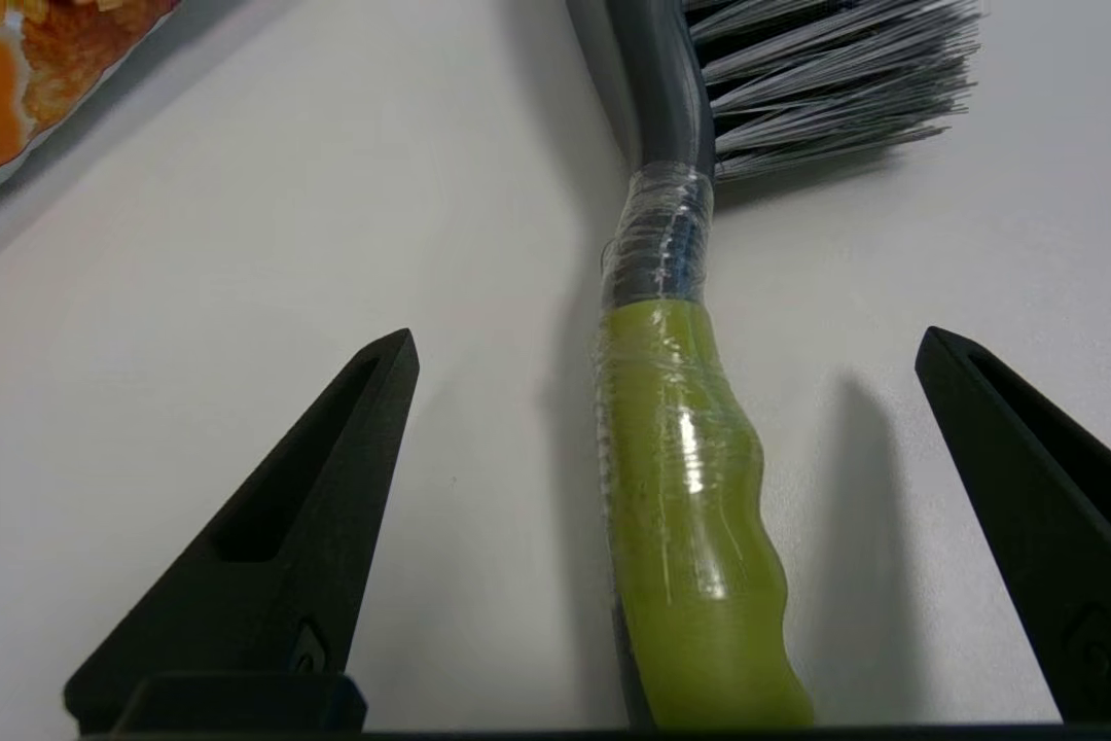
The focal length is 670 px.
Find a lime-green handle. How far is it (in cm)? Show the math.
Location: (701, 579)
Edge pixels: (610, 535), (759, 506)
Size in pixels = sqrt((759 - 610)^2 + (535 - 506)^2) = 152 px
Actual size: about 2.3 cm
Distance from the camera = focal length * actual size / size in pixels = 670 * 2.3 / 152 = 10.1 cm
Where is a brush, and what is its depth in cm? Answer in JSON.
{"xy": [755, 89], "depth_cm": 13.7}
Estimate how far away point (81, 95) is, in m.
0.164
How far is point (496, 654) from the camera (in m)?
0.125
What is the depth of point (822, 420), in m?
0.139
